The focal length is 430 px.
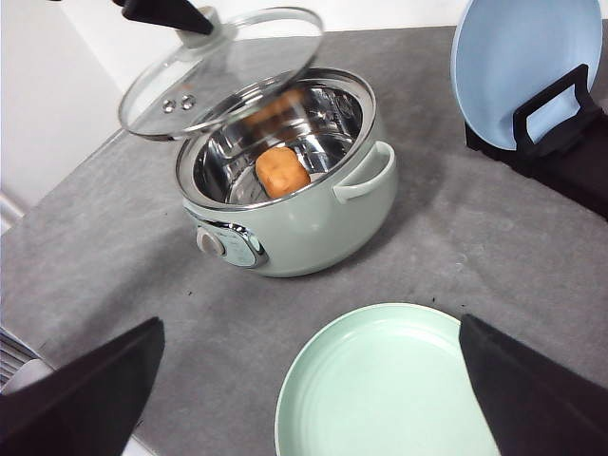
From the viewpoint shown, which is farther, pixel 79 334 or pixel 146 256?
pixel 146 256

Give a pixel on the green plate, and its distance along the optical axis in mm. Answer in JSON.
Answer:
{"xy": [380, 380], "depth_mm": 390}

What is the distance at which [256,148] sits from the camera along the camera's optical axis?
0.556 meters

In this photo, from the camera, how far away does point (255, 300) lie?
0.505 meters

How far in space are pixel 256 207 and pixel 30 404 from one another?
1.087 feet

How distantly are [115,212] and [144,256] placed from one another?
14.6 centimetres

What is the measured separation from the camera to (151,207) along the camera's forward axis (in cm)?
69.7

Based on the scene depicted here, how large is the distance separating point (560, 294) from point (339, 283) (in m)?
0.215

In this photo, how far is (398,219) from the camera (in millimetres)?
514

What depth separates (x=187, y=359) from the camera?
0.482 meters

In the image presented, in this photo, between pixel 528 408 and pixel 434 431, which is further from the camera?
pixel 434 431

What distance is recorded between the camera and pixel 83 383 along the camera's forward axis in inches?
3.35

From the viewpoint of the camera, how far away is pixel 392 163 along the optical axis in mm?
411

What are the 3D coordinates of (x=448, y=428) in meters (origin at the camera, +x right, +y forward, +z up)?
(0.110, 0.348, -0.163)

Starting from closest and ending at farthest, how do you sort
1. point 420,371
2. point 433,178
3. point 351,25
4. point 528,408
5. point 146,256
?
point 528,408
point 420,371
point 433,178
point 146,256
point 351,25

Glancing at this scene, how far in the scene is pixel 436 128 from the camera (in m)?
0.597

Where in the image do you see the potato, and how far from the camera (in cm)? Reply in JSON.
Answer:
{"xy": [282, 172], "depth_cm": 48.8}

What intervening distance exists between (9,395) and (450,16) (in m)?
0.841

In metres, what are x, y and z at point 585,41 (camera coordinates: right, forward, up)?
(0.308, 0.484, 0.209)
